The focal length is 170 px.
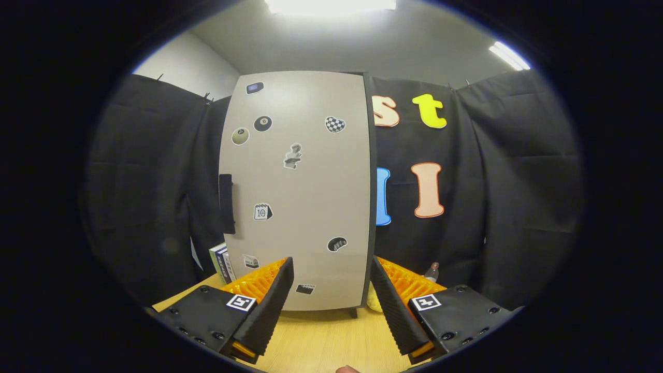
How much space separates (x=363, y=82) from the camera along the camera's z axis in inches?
13.65

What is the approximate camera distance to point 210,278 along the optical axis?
558 millimetres

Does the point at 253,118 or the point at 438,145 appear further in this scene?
the point at 438,145

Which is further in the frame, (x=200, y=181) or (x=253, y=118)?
(x=200, y=181)

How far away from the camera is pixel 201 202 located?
788 mm

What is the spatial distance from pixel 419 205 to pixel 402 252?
29.8 centimetres

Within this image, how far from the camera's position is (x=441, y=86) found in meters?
0.741

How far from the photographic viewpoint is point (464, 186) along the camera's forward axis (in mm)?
709

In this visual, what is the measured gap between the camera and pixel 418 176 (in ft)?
2.565

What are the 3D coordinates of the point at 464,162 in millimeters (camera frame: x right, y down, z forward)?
(691, -190, 708)

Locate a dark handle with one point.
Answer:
(226, 202)

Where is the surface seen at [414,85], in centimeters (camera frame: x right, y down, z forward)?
(50.1, -78.4, 78.0)

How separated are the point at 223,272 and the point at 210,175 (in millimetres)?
654

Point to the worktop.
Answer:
[321,337]

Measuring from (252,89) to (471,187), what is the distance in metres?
1.037

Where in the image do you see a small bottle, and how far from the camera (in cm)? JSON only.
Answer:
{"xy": [432, 272], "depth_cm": 52.3}

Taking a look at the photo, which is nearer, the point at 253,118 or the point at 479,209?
the point at 253,118

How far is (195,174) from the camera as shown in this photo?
2.550ft

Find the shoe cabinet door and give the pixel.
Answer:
[300,192]

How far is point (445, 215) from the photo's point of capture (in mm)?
749

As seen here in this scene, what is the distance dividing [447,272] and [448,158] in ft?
2.417
